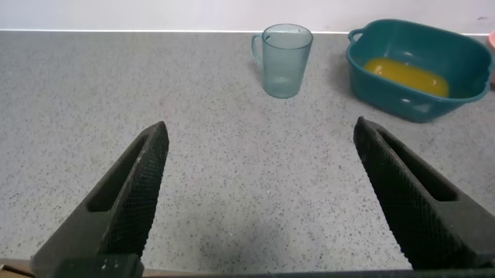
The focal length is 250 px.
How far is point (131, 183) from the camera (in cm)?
8.3
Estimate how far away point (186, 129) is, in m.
0.431
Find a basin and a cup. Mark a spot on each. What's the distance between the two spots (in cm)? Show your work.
Basin: at (394, 85), depth ≈ 36.9 cm
Cup: at (286, 59), depth ≈ 40.3 cm
Difference across the image ≈ 16.3 cm
Depth difference = 40.3 - 36.9 = 3.4 cm
Distance = √(difference across the image² + depth difference²) = √(16.3² + 3.4²) = 16.7 cm
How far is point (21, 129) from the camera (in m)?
0.442
